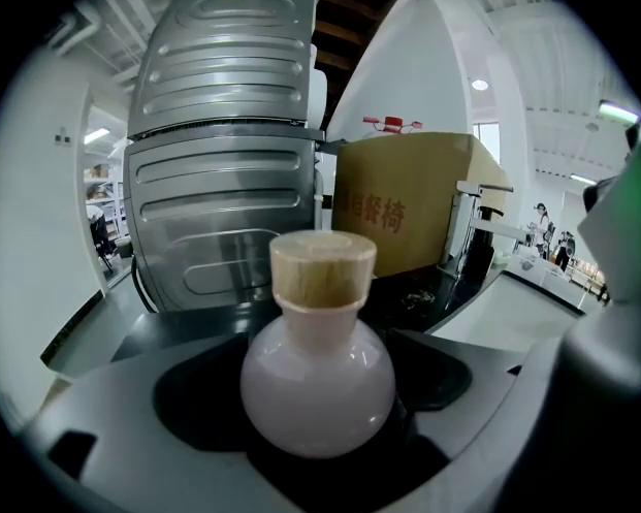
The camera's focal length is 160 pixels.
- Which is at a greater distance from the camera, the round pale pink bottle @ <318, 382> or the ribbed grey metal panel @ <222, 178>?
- the ribbed grey metal panel
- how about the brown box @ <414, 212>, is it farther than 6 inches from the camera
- yep
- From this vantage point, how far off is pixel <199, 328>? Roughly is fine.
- 5 inches
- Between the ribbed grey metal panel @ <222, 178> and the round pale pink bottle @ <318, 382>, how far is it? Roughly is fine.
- 16 inches
